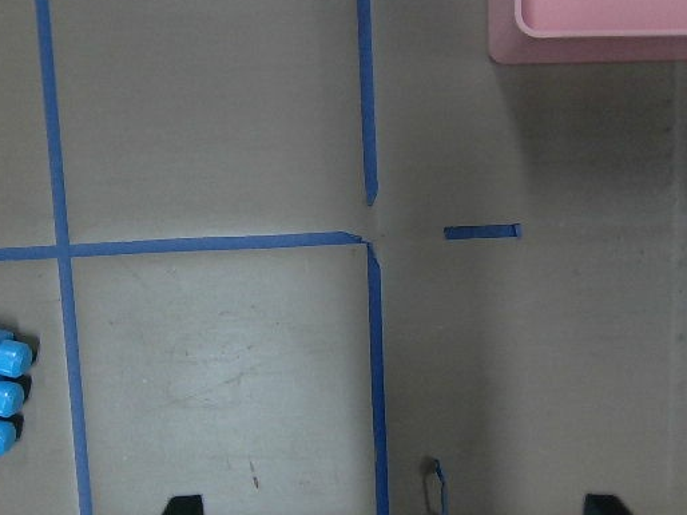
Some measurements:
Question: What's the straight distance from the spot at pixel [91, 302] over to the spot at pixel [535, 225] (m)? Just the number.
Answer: 0.354

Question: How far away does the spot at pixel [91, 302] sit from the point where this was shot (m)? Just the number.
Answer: 0.487

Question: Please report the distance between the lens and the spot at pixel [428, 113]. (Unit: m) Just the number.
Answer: 0.478

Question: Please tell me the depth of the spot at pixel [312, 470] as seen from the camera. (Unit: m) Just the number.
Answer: 0.497

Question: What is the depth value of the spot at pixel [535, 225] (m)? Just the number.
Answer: 0.485

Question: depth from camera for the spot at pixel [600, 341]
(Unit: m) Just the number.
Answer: 0.492

